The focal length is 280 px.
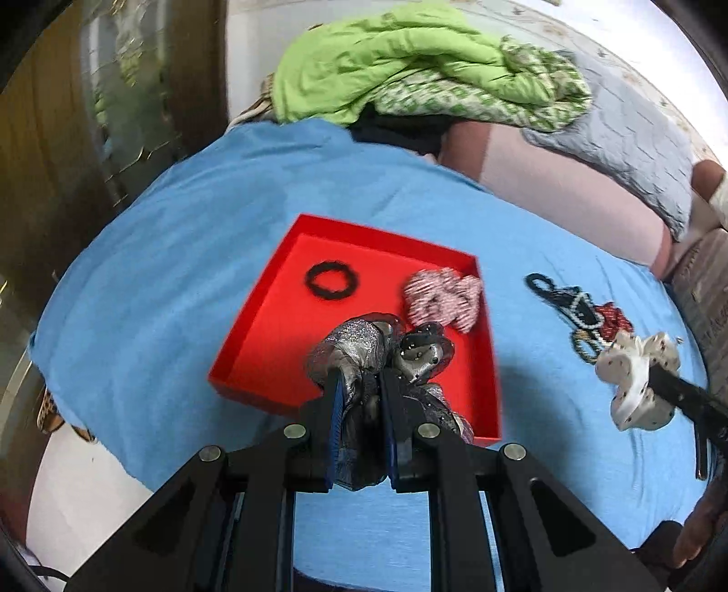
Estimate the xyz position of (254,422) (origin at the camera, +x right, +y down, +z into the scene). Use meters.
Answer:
(-0.086, 0.095, 0.199)

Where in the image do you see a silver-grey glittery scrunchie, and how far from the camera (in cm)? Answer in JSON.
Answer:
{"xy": [364, 346], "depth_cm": 13.0}

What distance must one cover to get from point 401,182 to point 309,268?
0.990 feet

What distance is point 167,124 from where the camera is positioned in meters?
0.621

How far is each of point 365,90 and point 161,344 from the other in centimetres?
66.6

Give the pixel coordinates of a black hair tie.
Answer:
(332,279)

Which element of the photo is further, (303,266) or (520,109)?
(520,109)

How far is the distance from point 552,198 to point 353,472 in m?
0.713

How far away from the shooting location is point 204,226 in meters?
0.344

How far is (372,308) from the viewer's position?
291 millimetres

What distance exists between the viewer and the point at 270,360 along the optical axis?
234 millimetres

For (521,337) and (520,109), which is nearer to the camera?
(521,337)

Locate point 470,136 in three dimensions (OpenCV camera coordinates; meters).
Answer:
(0.255, -0.394, 0.535)

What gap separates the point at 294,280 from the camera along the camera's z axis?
29.8 cm

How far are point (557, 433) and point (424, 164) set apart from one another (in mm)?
574

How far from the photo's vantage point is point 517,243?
1.431 ft

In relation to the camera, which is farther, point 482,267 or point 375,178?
point 375,178

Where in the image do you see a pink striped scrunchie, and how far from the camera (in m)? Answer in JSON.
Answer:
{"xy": [443, 295], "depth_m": 0.278}

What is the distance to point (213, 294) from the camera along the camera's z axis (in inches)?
10.81

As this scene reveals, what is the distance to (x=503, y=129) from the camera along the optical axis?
50.0cm

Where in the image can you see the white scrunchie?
(637, 378)

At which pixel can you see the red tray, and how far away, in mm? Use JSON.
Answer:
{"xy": [255, 314], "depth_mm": 256}
